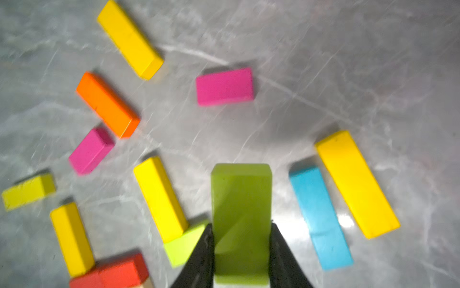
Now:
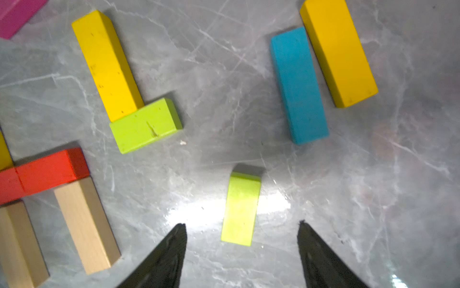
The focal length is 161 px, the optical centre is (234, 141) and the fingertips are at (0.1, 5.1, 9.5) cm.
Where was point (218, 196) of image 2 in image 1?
out of view
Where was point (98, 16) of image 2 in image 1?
[151, 163]
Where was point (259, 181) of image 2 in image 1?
out of view
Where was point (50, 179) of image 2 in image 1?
[122, 283]
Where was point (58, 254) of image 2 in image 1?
out of view
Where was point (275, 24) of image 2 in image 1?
[292, 155]
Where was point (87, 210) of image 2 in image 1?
out of view
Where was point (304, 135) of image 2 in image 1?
[329, 263]
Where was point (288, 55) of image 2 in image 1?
[306, 193]
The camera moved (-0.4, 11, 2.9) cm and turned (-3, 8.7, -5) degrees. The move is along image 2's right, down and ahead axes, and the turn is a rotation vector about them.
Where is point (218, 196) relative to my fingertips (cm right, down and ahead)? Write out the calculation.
In image 1: out of view, so can't triangulate
Estimated depth: about 16.7 cm
Right of the camera: about -1.6 cm
Down from the camera: about 5.3 cm
From the fingertips = (right, down, depth) - fingertips = (-1.6, 5.3, 16.7) - (0.1, 5.1, 9.5) = (-1.7, 0.2, 7.2) cm
Is that point where the fingertips would close? no
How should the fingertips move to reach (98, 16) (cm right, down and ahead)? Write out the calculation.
In image 1: (151, 163)
Lens distortion: small, but non-square pixels can throw off triangulation
Estimated depth: about 14.6 cm
Right of the camera: about -12.4 cm
Down from the camera: about -10.5 cm
From the fingertips = (right, down, depth) - fingertips = (-12.4, -10.5, 14.6) - (0.1, 5.1, 9.5) = (-12.5, -15.6, 5.1) cm
Is that point where the fingertips would close? no
